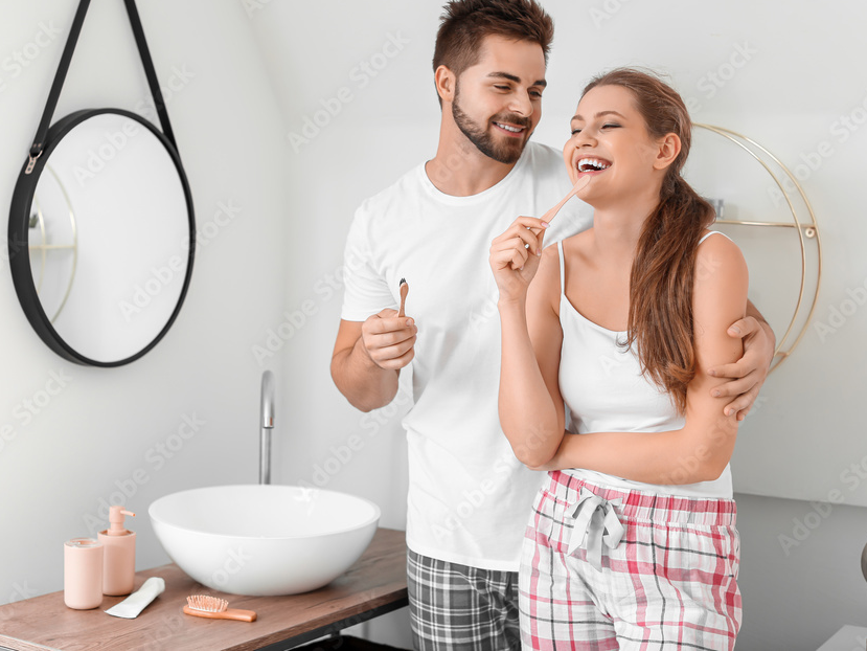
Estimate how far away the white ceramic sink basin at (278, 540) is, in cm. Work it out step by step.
Edges: (151, 525), (377, 525)
True size: about 39.0 cm
Size in the image = 377 - 151 = 226 px
Focal length: about 920 px
Distance = focal length * true size / size in the image = 920 * 39.0 / 226 = 158.8 cm
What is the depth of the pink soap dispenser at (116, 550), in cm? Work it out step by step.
Edges: (116, 505), (116, 595)
True size: about 15.9 cm
Size in the image = 595 - 505 = 90 px
Distance = focal length * true size / size in the image = 920 * 15.9 / 90 = 162.5 cm
